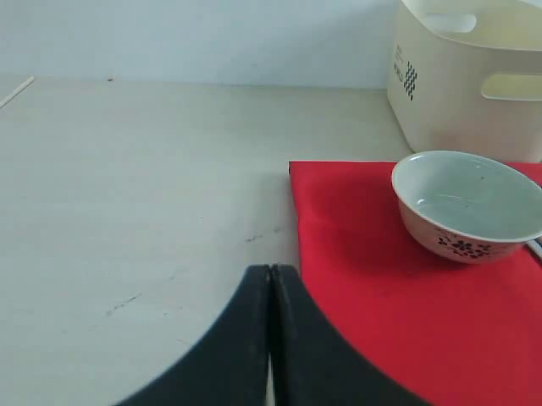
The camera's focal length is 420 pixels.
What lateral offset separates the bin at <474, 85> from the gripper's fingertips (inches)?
About 7.9 inches right.
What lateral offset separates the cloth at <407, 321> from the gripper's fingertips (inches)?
About 3.9 inches right.
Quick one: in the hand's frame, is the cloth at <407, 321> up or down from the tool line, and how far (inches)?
You'd move 5.1 inches down.
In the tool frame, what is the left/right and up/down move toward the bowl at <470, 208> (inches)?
It's 7.3 inches right and 3.4 inches down in the gripper's frame.
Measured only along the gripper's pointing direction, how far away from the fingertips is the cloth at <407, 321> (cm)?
Roughly 15.0 centimeters ahead of the tips.
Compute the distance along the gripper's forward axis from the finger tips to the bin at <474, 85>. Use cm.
32.4 centimeters more.
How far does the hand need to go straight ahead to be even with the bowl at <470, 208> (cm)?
25.9 centimeters from the fingertips.
